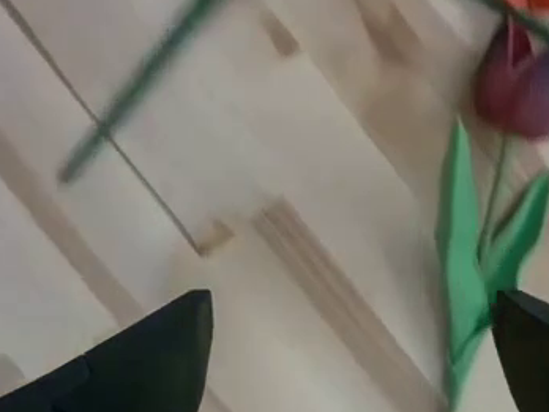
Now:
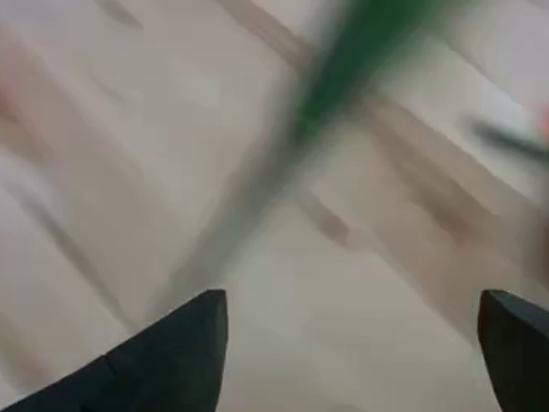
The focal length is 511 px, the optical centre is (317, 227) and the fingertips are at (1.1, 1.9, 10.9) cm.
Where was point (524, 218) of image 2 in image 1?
[451, 51]
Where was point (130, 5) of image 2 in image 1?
out of view
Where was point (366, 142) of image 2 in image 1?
out of view
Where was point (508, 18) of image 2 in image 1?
out of view
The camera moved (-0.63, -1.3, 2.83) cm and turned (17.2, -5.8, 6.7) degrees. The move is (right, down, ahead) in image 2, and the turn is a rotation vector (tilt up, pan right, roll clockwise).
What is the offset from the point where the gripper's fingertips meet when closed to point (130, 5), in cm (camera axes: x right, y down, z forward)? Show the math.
In image 1: out of view, so can't triangulate
Estimated depth ~ 23.2 cm
Right of the camera = (x - centre x) * depth / focal length = (130 - 317) * 23.2 / 511 = -8.5 cm
Down from the camera = (y - centre y) * depth / focal length = (5 - 227) * 23.2 / 511 = -10.1 cm
Offset = (right, down, depth) - fingertips = (-8.5, -10.1, 23.2) - (1.1, 1.9, 10.9) = (-9.6, -12.0, 12.3) cm
Would closing now pinch that exact spot? no
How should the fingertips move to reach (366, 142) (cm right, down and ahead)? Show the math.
In image 1: out of view, so can't triangulate
Estimated depth ~ 20.9 cm
Right of the camera = (x - centre x) * depth / focal length = (366 - 317) * 20.9 / 511 = 2.0 cm
Down from the camera = (y - centre y) * depth / focal length = (142 - 227) * 20.9 / 511 = -3.5 cm
Offset = (right, down, depth) - fingertips = (2.0, -3.5, 20.9) - (1.1, 1.9, 10.9) = (0.9, -5.4, 10.0) cm
Would closing now pinch that exact spot? no
